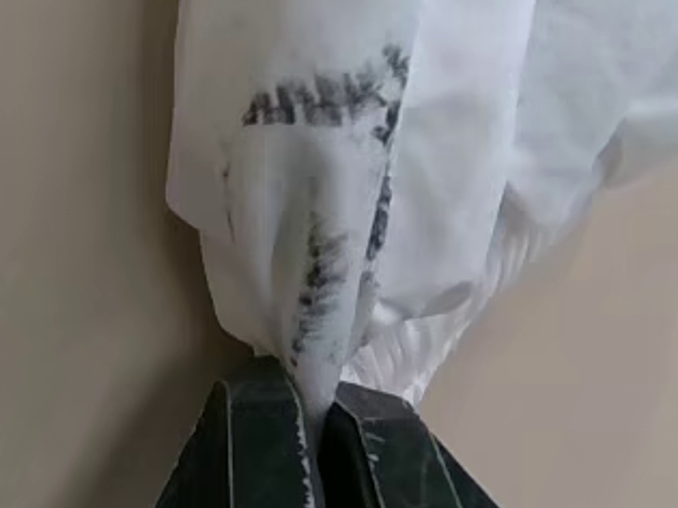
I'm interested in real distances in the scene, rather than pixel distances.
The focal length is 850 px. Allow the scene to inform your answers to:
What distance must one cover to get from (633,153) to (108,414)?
7.2 cm

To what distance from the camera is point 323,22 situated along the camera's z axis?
68mm

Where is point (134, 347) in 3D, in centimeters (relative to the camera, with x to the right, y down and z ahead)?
(-2.3, 1.0, 9.2)

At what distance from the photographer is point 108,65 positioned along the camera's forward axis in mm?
90

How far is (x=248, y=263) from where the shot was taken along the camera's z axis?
7.6cm

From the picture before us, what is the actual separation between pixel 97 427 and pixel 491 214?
48mm

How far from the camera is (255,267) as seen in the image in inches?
3.01

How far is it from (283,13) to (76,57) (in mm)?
29

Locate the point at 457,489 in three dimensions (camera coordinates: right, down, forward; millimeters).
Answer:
(10, 19, 69)

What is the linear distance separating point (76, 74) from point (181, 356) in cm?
3.3

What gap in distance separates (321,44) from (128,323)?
40mm

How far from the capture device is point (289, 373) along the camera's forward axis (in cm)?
7.8

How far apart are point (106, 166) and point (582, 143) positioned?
0.055 m

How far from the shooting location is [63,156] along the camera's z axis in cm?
8.6

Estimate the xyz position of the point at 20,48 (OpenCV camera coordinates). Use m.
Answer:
(-0.031, -0.020, 0.082)

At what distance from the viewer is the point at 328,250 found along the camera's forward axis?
7.4cm

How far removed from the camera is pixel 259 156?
72 millimetres

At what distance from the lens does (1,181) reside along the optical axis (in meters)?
0.080
